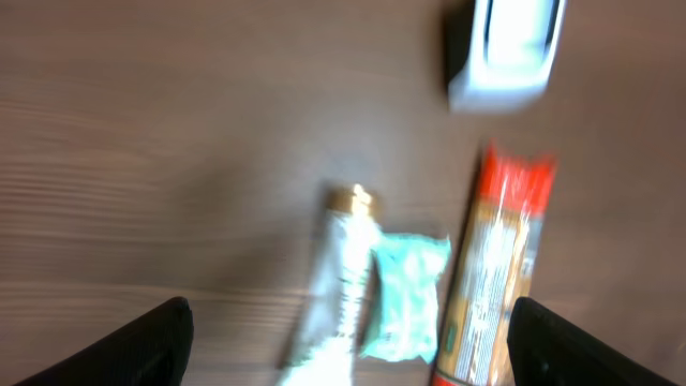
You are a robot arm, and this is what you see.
Please say whether the green packet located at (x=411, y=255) lies to the right of the robot's hand. Write 1 for yes and 0 for no.
1

How far must the jaws travel forward to reach the level of the green packet? I need it in millimetres.
216

